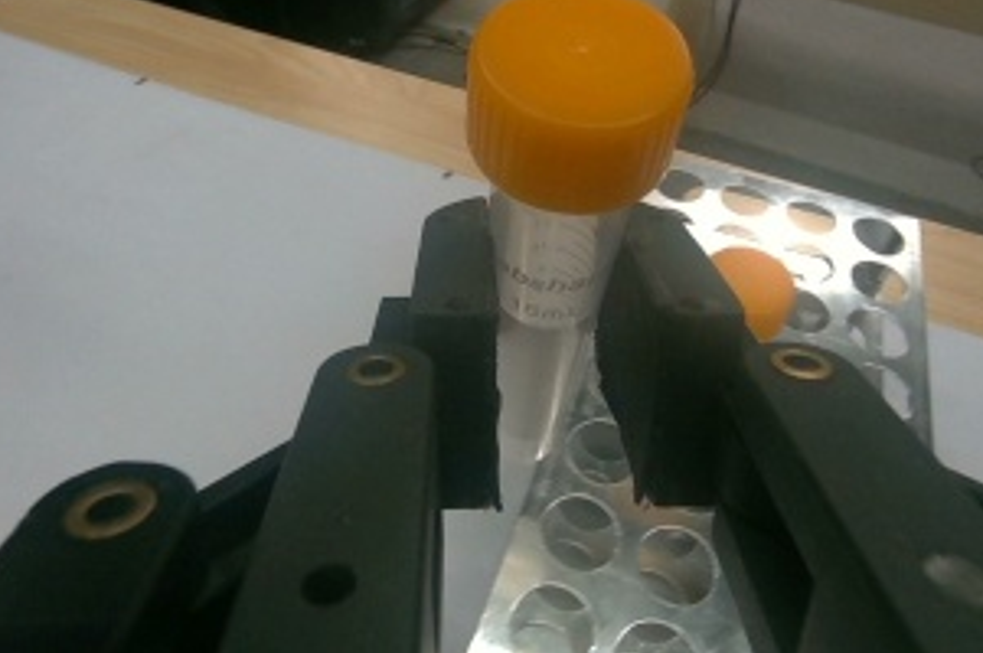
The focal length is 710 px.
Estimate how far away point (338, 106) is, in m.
0.443
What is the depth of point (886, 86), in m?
1.745
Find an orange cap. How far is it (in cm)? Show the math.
Position in the image: (579, 66)
Edges: (468, 97), (687, 97)
Size in the image = 687 − 468 = 219 px
Physical size ≈ 1.9 cm
Depth = focal length × physical size / size in the image = 710 × 1.9 / 219 = 6.2 cm
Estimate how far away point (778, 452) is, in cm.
6.3
